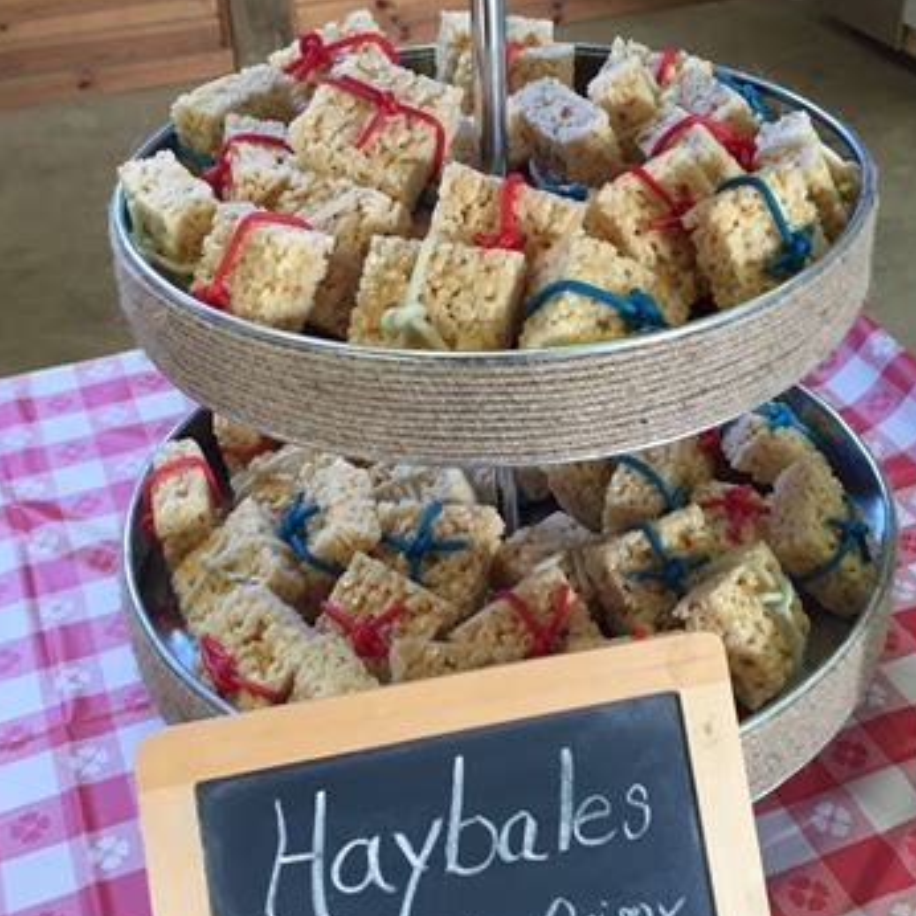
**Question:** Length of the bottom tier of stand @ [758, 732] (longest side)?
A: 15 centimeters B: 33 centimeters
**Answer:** B

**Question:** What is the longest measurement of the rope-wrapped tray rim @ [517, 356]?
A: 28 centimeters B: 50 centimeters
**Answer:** A

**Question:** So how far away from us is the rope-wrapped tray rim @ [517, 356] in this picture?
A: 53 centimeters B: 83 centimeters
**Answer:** B

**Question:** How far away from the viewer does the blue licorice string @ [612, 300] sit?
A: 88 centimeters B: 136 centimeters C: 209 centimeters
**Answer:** A

